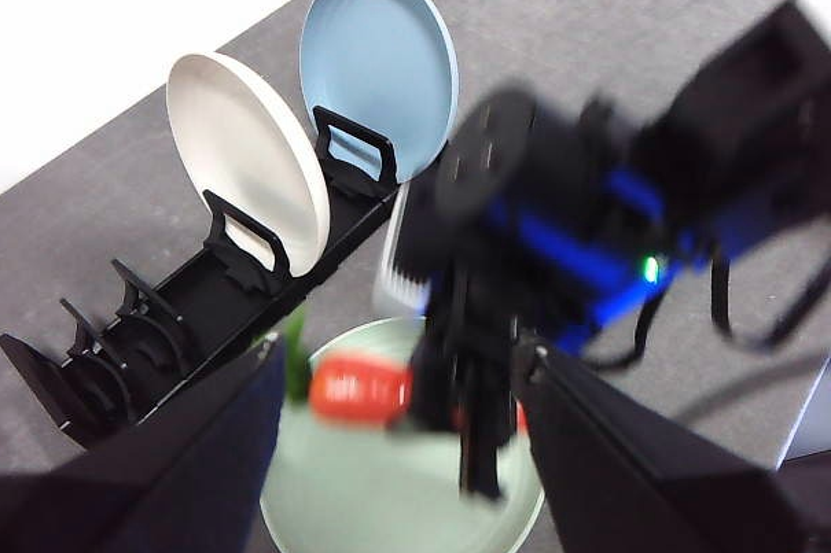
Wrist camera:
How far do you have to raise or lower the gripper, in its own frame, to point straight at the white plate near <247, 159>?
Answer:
down 6.6 centimeters
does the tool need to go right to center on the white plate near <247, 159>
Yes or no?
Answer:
no
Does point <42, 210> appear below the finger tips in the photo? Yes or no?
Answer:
no
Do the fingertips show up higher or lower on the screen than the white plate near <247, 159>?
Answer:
lower
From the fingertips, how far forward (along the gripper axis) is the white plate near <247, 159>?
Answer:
42.4 centimeters
